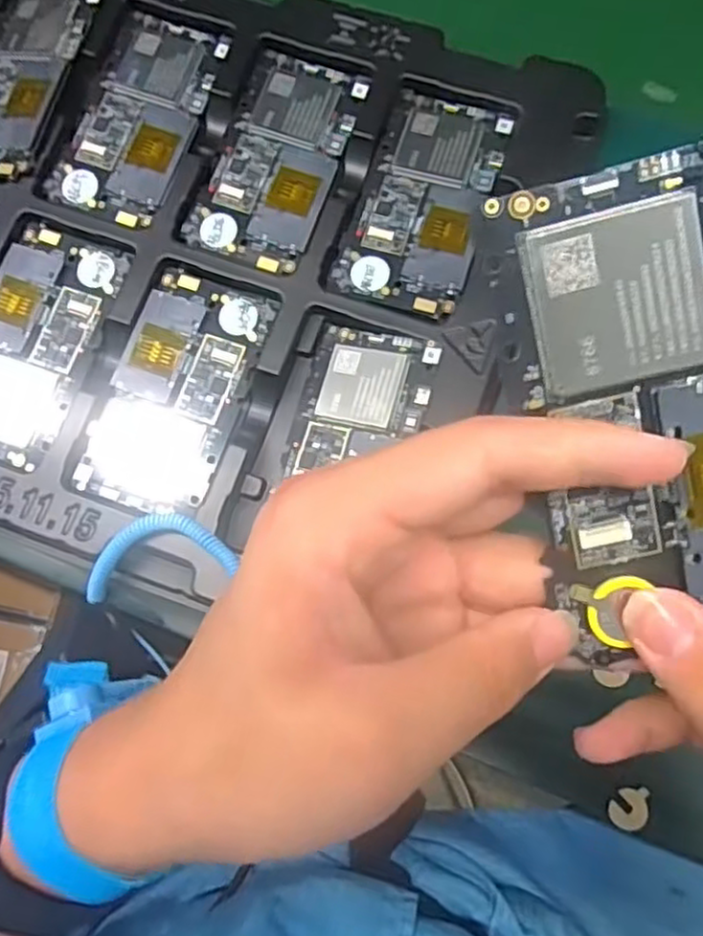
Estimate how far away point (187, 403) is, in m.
0.36
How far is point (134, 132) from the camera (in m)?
0.40
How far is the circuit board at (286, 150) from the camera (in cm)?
39.0
